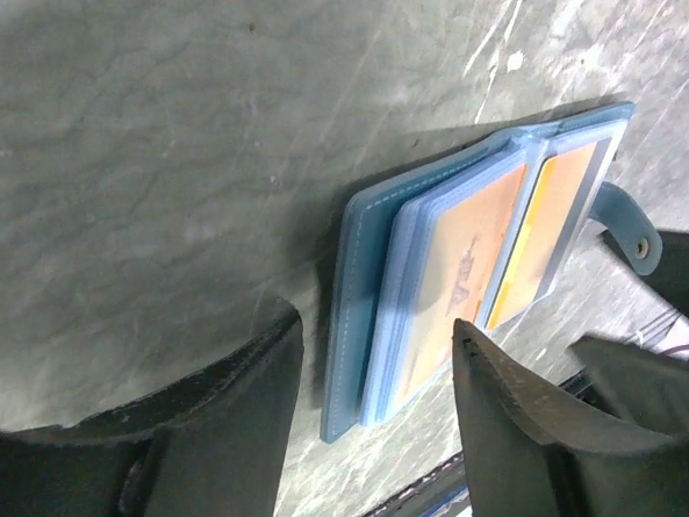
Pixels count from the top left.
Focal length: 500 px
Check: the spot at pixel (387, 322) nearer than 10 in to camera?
yes
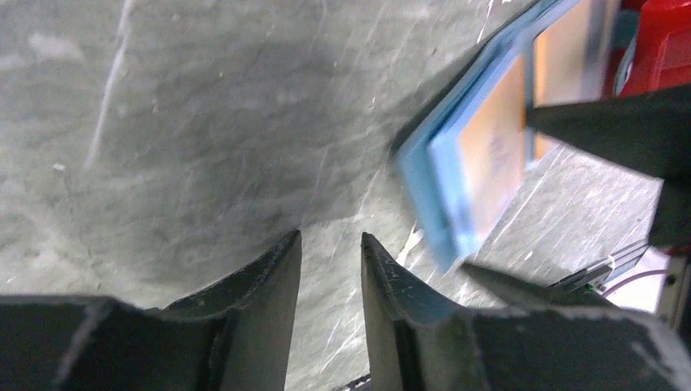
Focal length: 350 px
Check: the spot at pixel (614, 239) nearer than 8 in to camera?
no
